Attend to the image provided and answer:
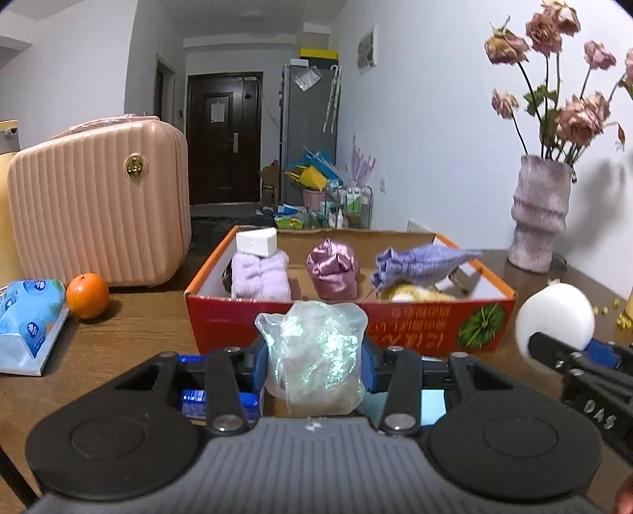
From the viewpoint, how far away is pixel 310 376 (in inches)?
4.72

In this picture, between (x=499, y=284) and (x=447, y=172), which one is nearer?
(x=499, y=284)

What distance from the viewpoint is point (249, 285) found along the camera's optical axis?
0.254 meters

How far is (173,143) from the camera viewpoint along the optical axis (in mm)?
333

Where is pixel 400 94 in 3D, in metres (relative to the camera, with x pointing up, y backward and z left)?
(0.959, -1.429, -0.483)

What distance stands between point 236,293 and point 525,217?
552mm

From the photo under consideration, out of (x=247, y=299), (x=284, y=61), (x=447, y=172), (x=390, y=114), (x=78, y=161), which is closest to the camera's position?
(x=247, y=299)

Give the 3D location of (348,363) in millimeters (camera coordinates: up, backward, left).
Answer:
(-43, -123, -15)

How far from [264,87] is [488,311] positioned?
180.32 inches

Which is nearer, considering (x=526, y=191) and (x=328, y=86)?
(x=526, y=191)

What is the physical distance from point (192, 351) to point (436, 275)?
26.0 centimetres

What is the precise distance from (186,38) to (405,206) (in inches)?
158.77

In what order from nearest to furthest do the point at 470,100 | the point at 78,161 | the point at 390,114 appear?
the point at 78,161 < the point at 470,100 < the point at 390,114

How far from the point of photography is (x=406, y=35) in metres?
1.226

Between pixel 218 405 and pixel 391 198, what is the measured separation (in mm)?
1749

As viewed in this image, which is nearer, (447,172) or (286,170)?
(447,172)

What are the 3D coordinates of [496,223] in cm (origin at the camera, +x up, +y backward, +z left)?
(13.9, -87.0, -61.8)

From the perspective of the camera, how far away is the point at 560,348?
129mm

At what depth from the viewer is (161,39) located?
224.3 cm

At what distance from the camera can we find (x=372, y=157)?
1918 millimetres

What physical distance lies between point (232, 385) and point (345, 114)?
9.020 feet

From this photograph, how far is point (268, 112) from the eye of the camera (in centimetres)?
402.2

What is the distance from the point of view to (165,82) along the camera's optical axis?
293.9 centimetres
